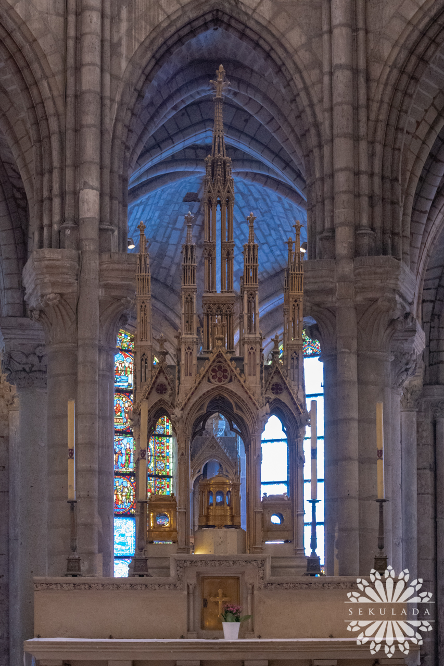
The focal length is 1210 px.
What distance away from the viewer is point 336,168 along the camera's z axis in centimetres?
1794

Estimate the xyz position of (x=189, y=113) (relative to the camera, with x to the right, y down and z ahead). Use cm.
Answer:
(-65, -431, 2380)

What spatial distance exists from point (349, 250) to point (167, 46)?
4.36m

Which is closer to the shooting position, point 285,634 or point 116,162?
point 285,634

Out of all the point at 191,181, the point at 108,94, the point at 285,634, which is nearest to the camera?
the point at 285,634

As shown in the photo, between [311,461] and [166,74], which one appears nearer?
[311,461]

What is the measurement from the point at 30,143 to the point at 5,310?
13.1 feet

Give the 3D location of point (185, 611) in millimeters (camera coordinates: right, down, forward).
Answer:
(-388, 2919, 12688)

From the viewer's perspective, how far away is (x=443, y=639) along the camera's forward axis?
24625 millimetres

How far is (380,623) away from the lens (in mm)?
12555

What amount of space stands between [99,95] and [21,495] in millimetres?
7170

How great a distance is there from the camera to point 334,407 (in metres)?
17.5

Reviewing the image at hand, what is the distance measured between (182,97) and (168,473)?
1080cm

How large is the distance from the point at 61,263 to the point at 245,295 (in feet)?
13.2

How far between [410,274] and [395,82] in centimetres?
291

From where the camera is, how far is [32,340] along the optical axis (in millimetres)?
21625

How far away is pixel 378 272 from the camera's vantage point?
689 inches

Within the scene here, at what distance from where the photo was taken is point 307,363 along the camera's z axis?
98.8 feet

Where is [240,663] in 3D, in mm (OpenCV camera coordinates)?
(192, 3372, 12367)

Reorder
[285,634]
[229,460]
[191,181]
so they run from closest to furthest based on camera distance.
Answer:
1. [285,634]
2. [229,460]
3. [191,181]

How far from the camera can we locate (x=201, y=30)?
19094mm

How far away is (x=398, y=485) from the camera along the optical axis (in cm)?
2125

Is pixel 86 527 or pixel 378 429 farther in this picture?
pixel 86 527
